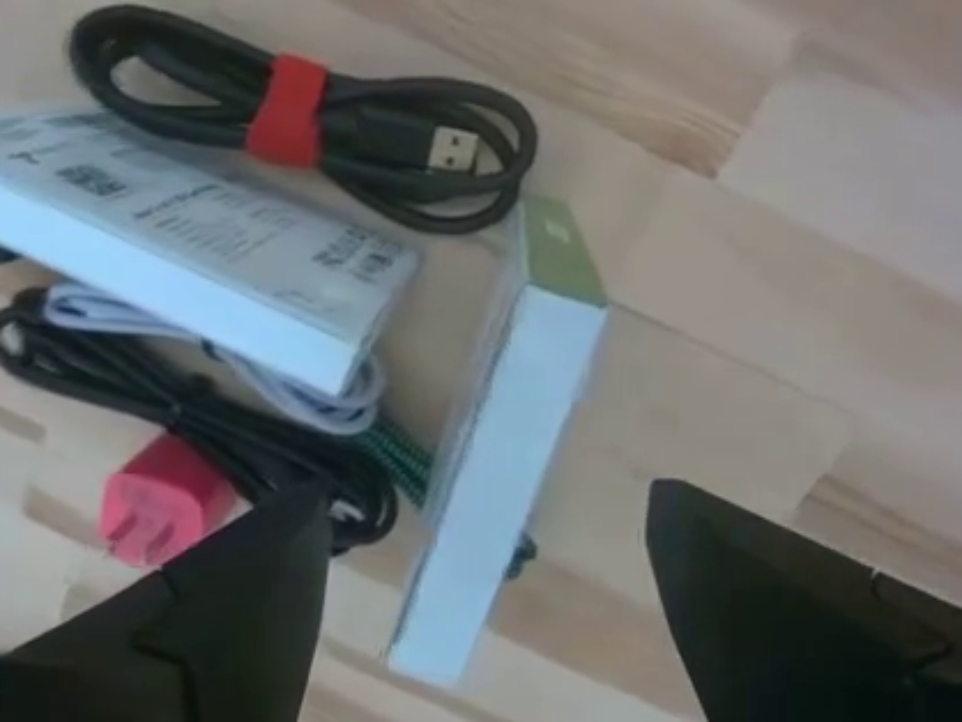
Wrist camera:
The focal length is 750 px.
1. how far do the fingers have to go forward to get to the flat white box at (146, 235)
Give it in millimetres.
69 mm forward.
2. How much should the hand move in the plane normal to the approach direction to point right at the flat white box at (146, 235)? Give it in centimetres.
Shift 7.1 cm left and 2.7 cm up.
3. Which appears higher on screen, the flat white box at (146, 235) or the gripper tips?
In the image, the flat white box at (146, 235) appears higher than the gripper tips.
